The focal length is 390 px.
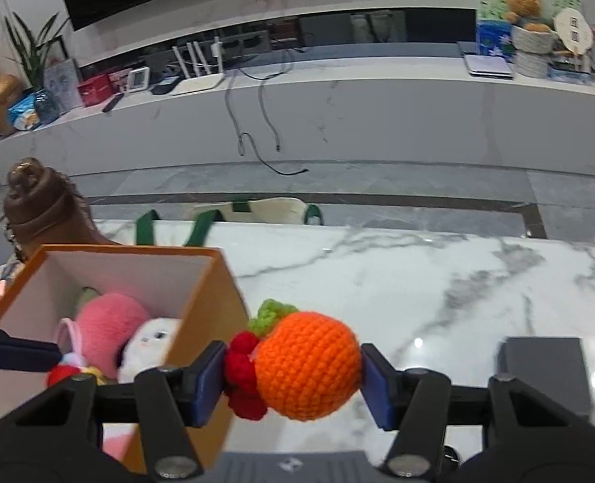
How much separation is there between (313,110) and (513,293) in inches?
42.04

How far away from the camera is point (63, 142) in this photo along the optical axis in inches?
65.85

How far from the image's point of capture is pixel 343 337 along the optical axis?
0.124 m

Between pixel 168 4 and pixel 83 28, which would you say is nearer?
pixel 168 4

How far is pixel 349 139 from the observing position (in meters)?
1.323

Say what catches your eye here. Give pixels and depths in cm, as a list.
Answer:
- orange knitted fruit (307, 365): 11.7 cm
- marble table (486, 283): 36.7 cm
- orange box (216, 293): 28.5 cm

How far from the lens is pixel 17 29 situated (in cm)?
140.5

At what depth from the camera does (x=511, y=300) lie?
1.131 ft

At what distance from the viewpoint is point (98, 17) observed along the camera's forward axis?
1349 mm

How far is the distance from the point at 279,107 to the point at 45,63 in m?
1.331

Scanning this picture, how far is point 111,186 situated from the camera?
1615 mm

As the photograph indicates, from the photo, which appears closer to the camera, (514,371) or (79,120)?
(514,371)

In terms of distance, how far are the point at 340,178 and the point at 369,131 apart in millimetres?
189

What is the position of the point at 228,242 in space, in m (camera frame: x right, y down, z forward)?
(-0.085, 0.001, 0.489)

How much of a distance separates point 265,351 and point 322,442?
0.198m

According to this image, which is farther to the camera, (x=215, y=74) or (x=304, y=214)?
(x=215, y=74)

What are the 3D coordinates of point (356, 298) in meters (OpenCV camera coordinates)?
(0.057, 0.055, 0.385)

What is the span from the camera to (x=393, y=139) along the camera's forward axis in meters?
1.278
